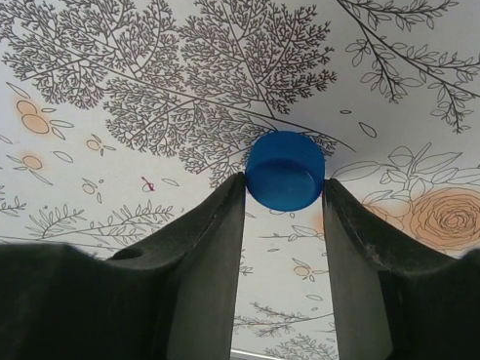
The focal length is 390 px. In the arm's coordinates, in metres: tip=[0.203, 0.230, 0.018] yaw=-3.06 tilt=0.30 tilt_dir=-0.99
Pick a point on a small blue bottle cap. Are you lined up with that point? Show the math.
Small blue bottle cap: at (284, 174)
Going straight down, the gripper lands at: (283, 183)
Gap right in the picture ≈ 0.001 m
Gap up in the picture ≈ 0.011 m
Picture right, in the arm's axes = (cos(yaw), sin(yaw)) = (cos(-3.06), sin(-3.06)) = (-0.997, -0.082)
Picture up, in the arm's axes = (-sin(yaw), cos(yaw)) = (0.082, -0.997)
Move = gap right × picture right + gap up × picture up = 0.001 × (-0.997, -0.082) + 0.011 × (0.082, -0.997) = (0.000, -0.011) m
New position = tip + move = (0.203, 0.230) + (0.000, -0.011) = (0.203, 0.219) m
Length of the move = √(0.000² + (-0.011)²) = 0.011 m
Lined up (within 0.02 m)? 0.011 < 0.02, so yes
